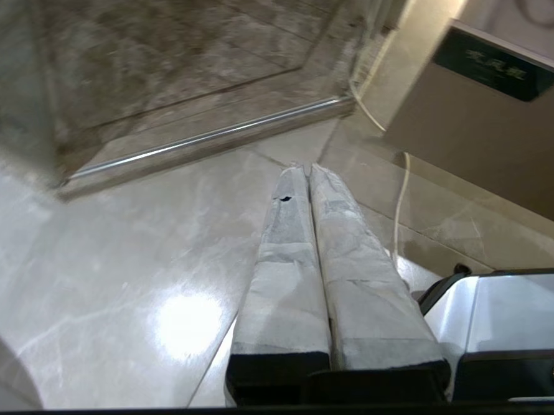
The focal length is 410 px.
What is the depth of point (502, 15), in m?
0.565
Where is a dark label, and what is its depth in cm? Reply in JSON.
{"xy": [495, 72], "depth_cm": 35.5}
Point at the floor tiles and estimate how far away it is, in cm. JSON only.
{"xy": [89, 247], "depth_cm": 76.9}
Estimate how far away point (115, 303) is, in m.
0.740
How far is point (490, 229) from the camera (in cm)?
75.4
